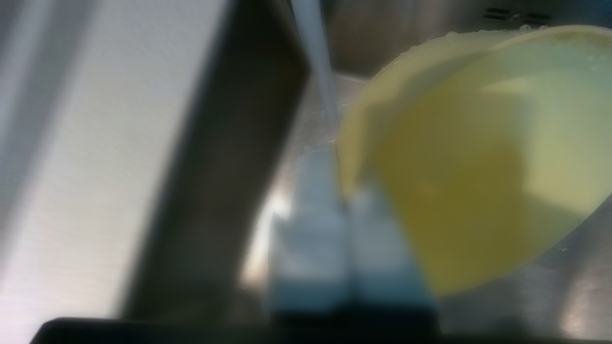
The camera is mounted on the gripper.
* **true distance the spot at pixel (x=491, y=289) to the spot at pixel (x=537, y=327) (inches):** 2.7
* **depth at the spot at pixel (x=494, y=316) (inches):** 16.0
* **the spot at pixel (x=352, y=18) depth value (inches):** 14.0
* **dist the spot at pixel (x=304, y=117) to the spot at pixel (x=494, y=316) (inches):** 15.3
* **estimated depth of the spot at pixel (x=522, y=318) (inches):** 15.6
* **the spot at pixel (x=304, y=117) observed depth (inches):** 19.7
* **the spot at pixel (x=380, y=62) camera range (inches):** 16.7
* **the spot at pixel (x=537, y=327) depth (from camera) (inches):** 15.5
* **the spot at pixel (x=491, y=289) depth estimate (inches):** 16.1
